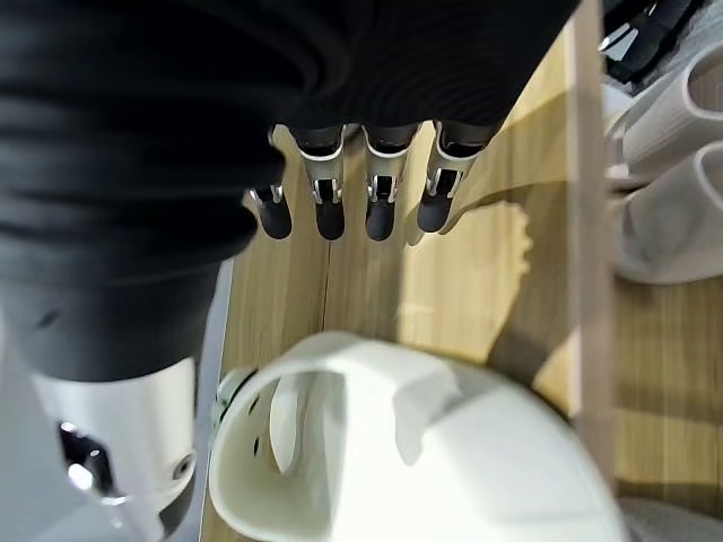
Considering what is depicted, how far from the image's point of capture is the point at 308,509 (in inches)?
5.76

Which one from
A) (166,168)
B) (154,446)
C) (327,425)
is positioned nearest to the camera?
(166,168)

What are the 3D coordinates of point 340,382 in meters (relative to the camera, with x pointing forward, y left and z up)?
(0.128, 0.001, -0.034)

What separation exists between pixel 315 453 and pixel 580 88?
6.36 inches

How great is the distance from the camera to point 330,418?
0.472 ft

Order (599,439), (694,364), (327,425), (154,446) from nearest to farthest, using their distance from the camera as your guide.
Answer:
(154,446)
(599,439)
(327,425)
(694,364)

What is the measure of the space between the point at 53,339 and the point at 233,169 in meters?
0.039

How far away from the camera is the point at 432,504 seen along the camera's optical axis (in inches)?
4.24

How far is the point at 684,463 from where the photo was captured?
33.5 centimetres

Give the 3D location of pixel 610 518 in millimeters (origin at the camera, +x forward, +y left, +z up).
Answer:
(81, -61, -53)

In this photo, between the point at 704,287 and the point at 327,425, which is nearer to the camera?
the point at 327,425

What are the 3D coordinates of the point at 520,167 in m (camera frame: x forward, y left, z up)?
(0.123, -0.060, 0.041)

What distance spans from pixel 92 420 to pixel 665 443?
1.576 ft

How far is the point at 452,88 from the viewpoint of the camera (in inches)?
2.91

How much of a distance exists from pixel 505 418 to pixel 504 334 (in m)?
0.036

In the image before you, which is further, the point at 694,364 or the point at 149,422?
the point at 694,364

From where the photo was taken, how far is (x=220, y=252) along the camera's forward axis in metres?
0.061

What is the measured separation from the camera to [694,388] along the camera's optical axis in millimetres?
340

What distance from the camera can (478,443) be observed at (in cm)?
9.8

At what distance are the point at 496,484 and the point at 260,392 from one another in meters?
0.090

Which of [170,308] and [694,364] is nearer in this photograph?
[170,308]

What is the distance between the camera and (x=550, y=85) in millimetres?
115

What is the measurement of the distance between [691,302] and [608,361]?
362 millimetres
